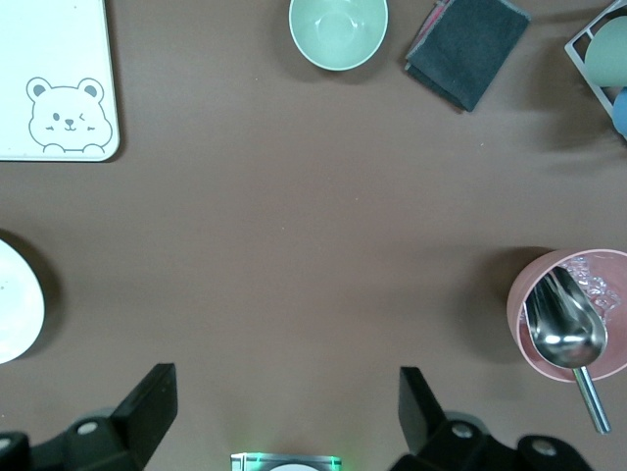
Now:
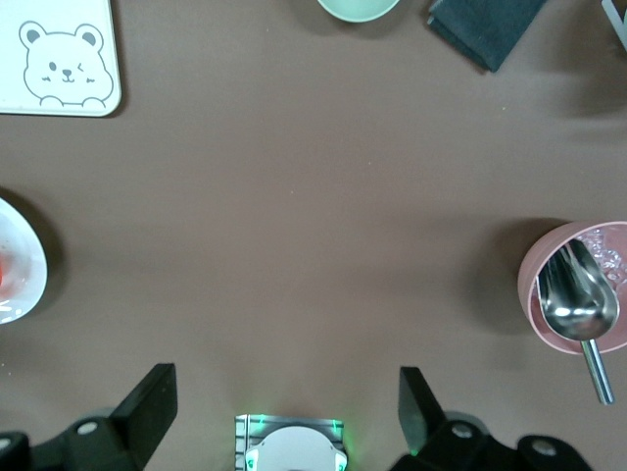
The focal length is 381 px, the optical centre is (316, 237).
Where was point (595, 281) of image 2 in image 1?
[581, 308]
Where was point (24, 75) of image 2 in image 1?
[29, 125]
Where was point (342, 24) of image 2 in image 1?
[325, 72]
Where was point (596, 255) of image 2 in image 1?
[581, 282]
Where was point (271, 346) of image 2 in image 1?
[266, 381]
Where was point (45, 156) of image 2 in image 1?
[46, 199]
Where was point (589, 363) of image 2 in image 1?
[582, 391]
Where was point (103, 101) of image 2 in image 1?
[102, 147]
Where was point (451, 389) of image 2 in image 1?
hidden
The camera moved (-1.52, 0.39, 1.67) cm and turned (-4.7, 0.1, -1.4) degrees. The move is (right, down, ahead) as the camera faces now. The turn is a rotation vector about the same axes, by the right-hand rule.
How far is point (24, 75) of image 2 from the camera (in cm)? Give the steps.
Same point in image 1: (29, 125)
Lens distortion: small
With the camera's turn undone = (29, 125) rotated by (4.7, -0.1, 1.4) degrees = (23, 83)
Shift in y = 83 − 75 = 8 px, too small to triangulate
Depth ≈ 49.7 cm
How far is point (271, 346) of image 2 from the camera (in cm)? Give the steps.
Same point in image 1: (266, 381)
Lens distortion: small
With the camera's turn undone = (266, 381) rotated by (4.7, -0.1, 1.4) degrees = (264, 345)
Shift in x = 264 − 271 = -7 px, too small to triangulate
Depth ≈ 62.9 cm
